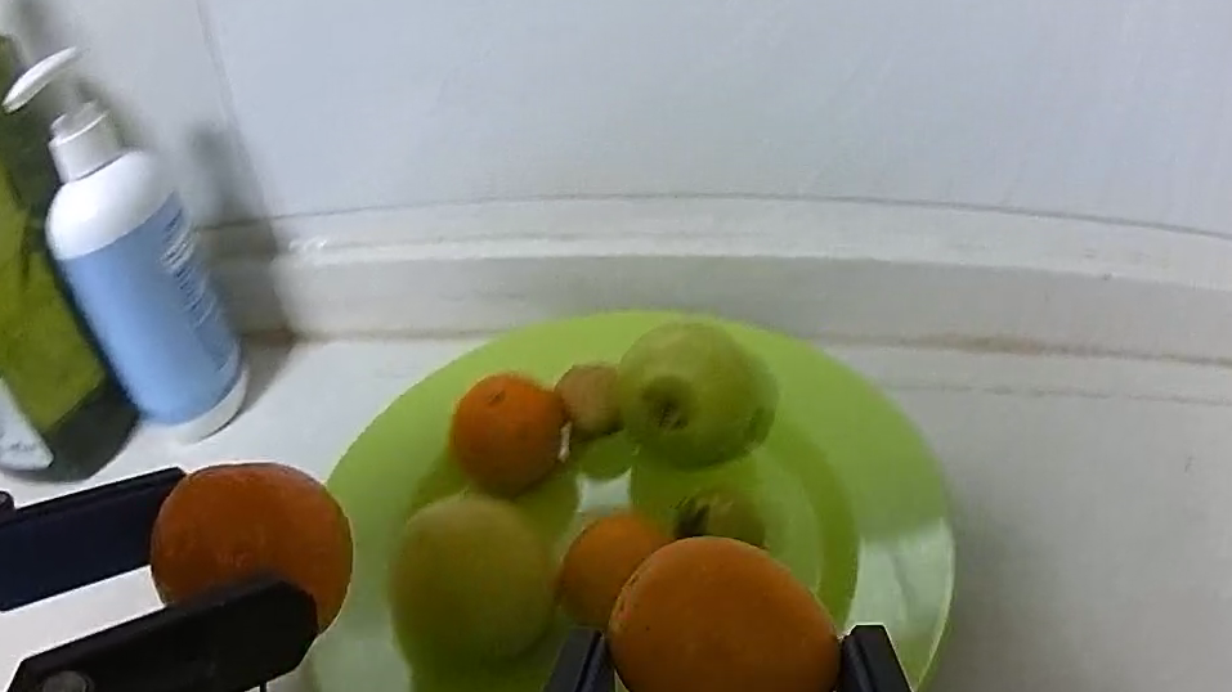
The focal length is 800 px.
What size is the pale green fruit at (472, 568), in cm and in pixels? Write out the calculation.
True size ≈ 5.1 cm
Edges: (470, 664), (475, 491)
Apparent size = √((475 - 470)² + (664 - 491)²) = 173 px
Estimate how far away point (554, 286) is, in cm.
34.4
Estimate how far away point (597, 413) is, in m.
0.29
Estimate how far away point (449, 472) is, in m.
0.29
